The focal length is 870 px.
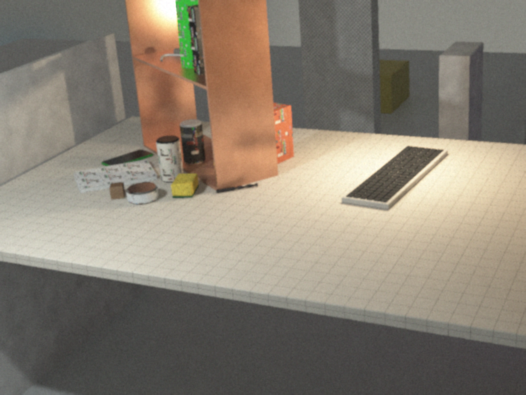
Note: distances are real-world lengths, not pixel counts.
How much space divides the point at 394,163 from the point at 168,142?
0.63 m

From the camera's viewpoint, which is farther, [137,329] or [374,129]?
[374,129]

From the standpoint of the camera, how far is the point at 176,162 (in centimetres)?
244.8

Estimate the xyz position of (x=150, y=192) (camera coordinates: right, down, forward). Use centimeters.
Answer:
(-29.9, -1.4, 232.3)

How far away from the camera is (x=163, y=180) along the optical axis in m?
2.47

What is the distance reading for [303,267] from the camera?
1915 millimetres

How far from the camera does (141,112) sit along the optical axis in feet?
9.00

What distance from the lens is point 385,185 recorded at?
2.29 metres

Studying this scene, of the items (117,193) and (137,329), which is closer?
(117,193)

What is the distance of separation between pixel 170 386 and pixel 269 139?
0.89m

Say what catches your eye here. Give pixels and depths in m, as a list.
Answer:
- can [142, 193]: 2.315 m

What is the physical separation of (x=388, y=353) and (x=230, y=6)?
1.27m

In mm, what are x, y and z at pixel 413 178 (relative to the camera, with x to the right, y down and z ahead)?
(402, -49, 2322)

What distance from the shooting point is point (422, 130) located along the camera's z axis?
4.96 metres

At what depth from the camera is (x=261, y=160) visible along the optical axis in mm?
2417

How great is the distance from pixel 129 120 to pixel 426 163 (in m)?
1.15

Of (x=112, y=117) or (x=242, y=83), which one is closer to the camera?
(x=242, y=83)

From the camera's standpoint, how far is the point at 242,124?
235.1 centimetres
